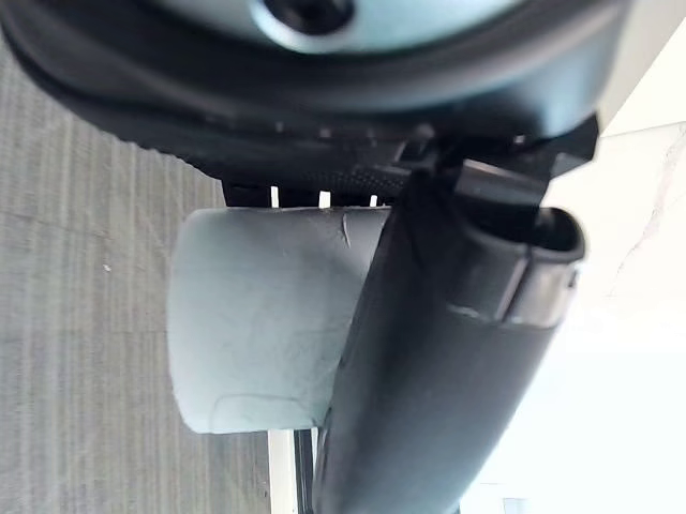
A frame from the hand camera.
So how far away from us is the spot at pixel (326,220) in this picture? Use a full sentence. In this image, the depth of the spot at pixel (326,220) is roughly 11.0 centimetres.
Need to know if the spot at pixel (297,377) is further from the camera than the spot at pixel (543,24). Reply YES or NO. YES
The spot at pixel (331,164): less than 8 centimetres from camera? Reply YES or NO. YES
